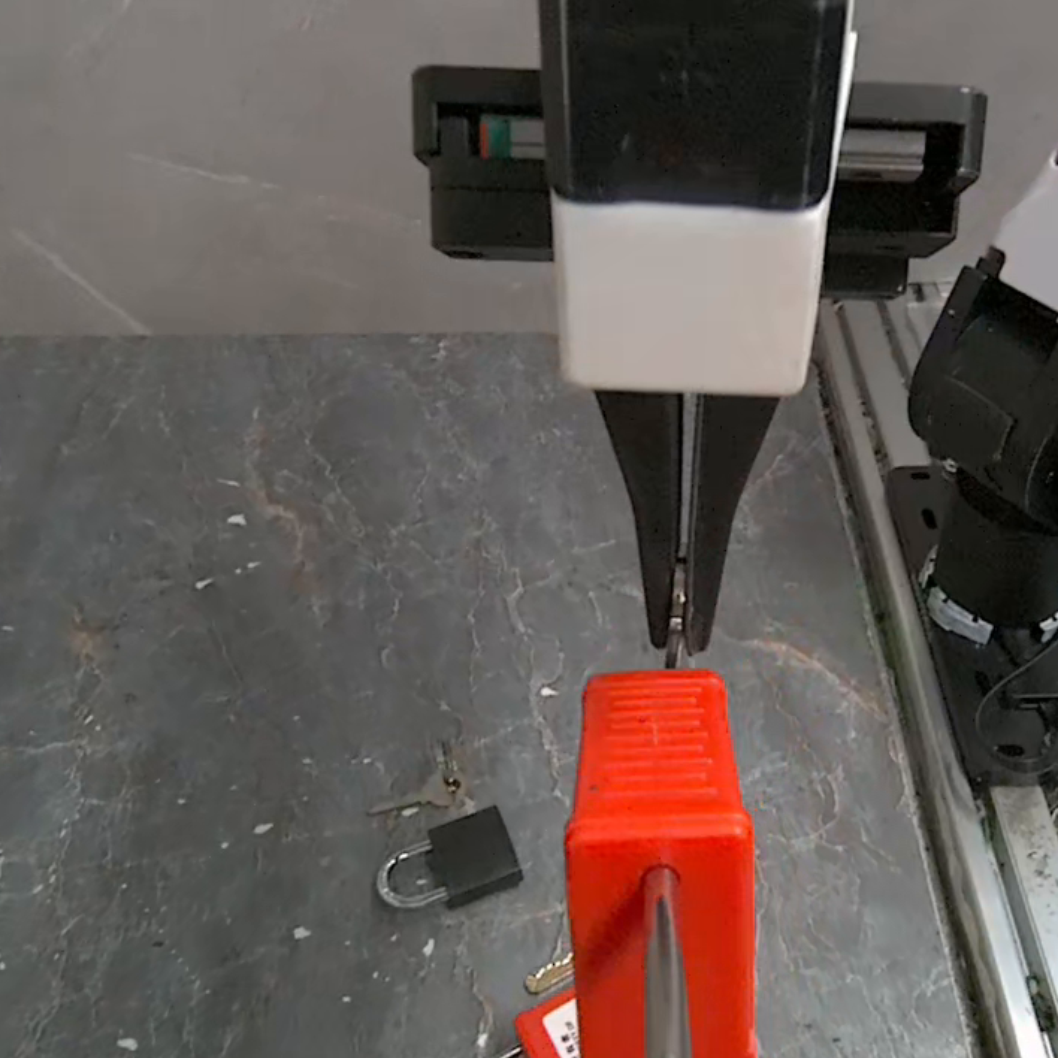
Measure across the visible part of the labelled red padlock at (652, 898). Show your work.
Real span ≈ 2.0 cm
Edge pixels: (568, 902), (755, 894)
Apparent span = √((755 - 568)² + (902 - 894)²) = 187 px
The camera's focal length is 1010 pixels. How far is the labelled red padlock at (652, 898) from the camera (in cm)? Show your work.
Distance = focal length · real span / apparent span = 1010 · 2.0 / 187 = 10.8 cm
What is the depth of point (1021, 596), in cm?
43.4
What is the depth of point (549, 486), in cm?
54.9
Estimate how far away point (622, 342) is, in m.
0.135
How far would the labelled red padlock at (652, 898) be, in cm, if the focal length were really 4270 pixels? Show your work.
Distance = focal length · real span / apparent span = 4270 · 2.0 / 187 = 45.7 cm
